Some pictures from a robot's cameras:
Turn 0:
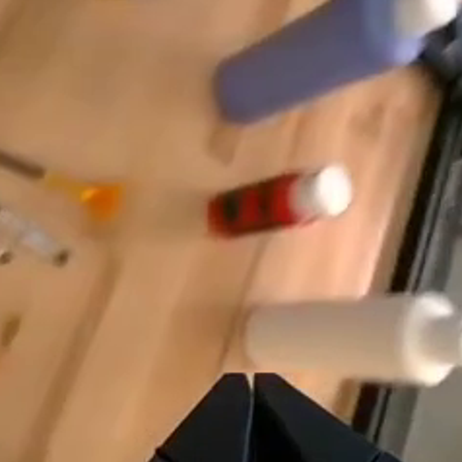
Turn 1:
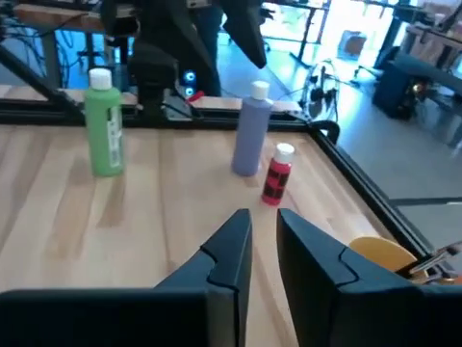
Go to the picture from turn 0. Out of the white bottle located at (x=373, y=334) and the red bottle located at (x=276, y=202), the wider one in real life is the white bottle.
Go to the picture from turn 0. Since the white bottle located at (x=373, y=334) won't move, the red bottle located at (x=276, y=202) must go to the right in the image to meet it.
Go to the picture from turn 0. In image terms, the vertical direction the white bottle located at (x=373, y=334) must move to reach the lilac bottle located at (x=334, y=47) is up.
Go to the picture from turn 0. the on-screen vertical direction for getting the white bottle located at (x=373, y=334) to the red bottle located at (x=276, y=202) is up
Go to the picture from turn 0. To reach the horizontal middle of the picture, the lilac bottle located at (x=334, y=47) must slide left.
